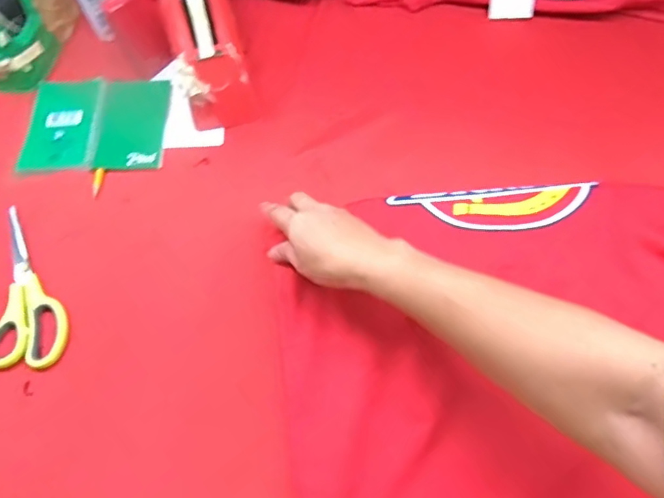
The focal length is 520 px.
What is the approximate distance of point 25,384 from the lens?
47.8 cm

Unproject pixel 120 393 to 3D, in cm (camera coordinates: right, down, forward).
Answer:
(-18.9, 13.1, 48.0)

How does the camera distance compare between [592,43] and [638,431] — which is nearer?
[638,431]

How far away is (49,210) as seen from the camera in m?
0.570

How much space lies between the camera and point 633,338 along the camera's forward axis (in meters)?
0.300

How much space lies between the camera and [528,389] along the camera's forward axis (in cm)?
33.2

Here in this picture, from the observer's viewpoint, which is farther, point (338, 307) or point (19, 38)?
point (19, 38)

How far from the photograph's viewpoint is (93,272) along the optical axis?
535mm

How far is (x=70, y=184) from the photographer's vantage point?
586mm

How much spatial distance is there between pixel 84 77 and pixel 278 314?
0.421 m

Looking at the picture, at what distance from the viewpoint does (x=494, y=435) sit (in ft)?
1.329

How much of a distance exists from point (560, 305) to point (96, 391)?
1.315 ft

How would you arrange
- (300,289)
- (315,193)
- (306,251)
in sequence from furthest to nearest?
(315,193), (300,289), (306,251)

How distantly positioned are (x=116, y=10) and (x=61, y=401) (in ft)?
1.379

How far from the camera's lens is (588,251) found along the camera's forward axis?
0.476m

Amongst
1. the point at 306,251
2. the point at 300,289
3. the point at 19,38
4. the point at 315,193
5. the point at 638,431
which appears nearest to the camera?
the point at 638,431

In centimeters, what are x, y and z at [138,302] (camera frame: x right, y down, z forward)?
(-18.9, 5.3, 52.4)

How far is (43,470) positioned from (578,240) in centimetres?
51.2

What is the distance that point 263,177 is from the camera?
586mm

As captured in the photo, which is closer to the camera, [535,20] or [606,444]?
[606,444]

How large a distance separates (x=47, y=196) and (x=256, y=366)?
0.990 ft

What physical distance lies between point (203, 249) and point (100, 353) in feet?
0.449

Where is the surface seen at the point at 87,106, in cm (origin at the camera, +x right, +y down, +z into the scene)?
(-28.8, -16.8, 64.4)
